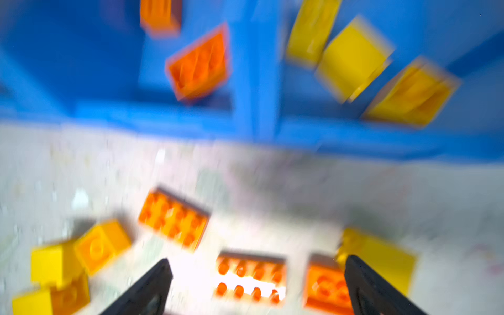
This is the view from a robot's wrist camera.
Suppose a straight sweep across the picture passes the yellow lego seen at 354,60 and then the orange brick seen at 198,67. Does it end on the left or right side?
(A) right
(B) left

(B) left

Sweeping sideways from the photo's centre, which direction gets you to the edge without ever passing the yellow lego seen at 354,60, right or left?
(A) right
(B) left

(B) left

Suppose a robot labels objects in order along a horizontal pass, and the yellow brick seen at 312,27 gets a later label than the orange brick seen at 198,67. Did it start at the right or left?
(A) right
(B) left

(B) left

